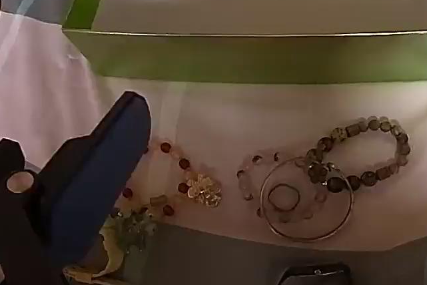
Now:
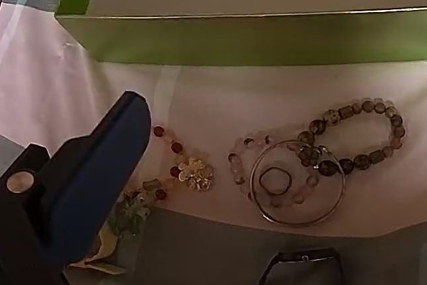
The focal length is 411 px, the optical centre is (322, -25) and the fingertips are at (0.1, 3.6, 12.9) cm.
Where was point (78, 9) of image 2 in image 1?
[85, 22]
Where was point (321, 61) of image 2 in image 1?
[328, 80]
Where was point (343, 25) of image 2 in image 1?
[349, 46]
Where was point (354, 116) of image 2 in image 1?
[361, 134]
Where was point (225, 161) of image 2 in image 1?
[233, 177]
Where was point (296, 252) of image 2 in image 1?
[307, 266]
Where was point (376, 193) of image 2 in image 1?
[383, 209]
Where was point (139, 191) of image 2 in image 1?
[147, 207]
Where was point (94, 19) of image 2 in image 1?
[102, 34]
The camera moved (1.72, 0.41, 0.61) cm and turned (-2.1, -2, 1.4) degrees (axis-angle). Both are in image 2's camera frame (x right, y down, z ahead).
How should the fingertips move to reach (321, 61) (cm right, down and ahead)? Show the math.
Same point in image 1: (328, 80)
Lens distortion: small
Corrected for the turn = (328, 80) rotated by (2.1, 2, -1.4) degrees = (345, 64)
Shift in x = 345 - 321 = 24 px
Pixels from centre = 345 - 322 = 23 px
Depth = (focal length × move right - pixels from centre × move ahead) / shift = (411 × 1.72 - 23 × 0.61) / 24 = (706.92 - 14.03) / 24 = 692.89 / 24 = 28.9 cm
Right of the camera = (x - centre x) × depth / focal length = (321 - 322) × 28.9 / 411 = -0.1 cm
Down from the camera = (y - centre y) × depth / focal length = (61 - (-25)) × 28.9 / 411 = 6.0 cm
Offset = (right, down, depth) - fingertips = (-0.1, 6.0, 28.9) - (0.1, 3.6, 12.9) = (-0.2, 2.4, 16.0) cm
Would the fingertips close on that exact spot? no
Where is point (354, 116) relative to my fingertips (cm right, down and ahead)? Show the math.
Same point in image 1: (361, 134)
Lens distortion: noticeable, but triangulation still works here
Corrected for the turn = (361, 134) rotated by (2.1, 2, -1.4) degrees = (379, 116)
Shift in x = 379 - 354 = 25 px
Pixels from centre = 379 - 322 = 57 px
Depth = (focal length × move right - pixels from centre × move ahead) / shift = (411 × 1.72 - 57 × 0.61) / 25 = (706.92 - 34.77) / 25 = 672.15 / 25 = 26.9 cm
Right of the camera ≈ 2.2 cm
Down from the camera ≈ 9.6 cm
Offset = (right, down, depth) - fingertips = (2.2, 9.6, 26.9) - (0.1, 3.6, 12.9) = (2.1, 6.0, 14.0) cm
Would the fingertips close on that exact spot? no
